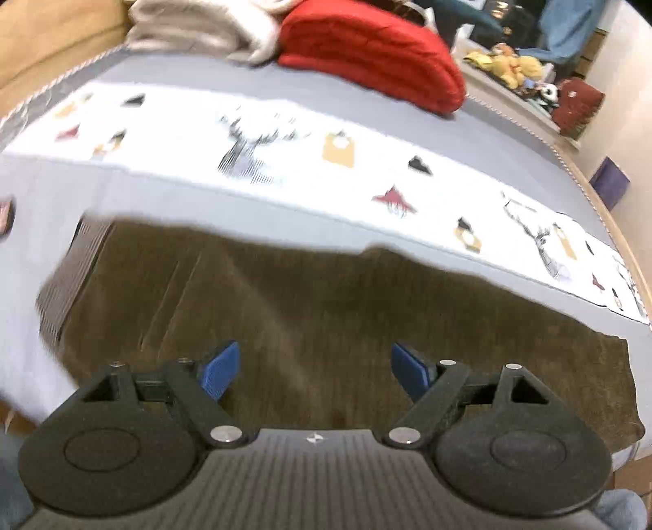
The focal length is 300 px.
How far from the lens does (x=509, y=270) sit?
0.45 m

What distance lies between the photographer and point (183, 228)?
0.907 ft

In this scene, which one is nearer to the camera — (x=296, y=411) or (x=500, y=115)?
(x=296, y=411)

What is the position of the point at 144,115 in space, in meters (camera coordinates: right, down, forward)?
(-0.334, -0.305, 0.459)

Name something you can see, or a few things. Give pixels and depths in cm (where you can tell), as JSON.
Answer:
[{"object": "white band", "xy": [285, 163]}, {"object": "bright red folded blanket", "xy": [367, 53], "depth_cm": 68.8}]

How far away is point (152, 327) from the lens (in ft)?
0.74

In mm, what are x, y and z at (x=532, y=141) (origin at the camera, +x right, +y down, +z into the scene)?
(1043, -640, 1101)

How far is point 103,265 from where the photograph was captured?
8.68 inches

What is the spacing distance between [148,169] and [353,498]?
46.0cm

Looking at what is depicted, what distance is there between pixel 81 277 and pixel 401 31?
89.1 centimetres

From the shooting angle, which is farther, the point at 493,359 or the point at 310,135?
the point at 310,135

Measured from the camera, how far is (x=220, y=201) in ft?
1.23

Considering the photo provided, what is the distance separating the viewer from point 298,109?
22.95 inches

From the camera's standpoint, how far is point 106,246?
0.23 metres

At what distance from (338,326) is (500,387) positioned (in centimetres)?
21.8

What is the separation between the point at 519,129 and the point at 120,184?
5.342 ft

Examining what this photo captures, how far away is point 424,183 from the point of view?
53.3cm

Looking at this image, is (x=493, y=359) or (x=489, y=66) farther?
(x=489, y=66)
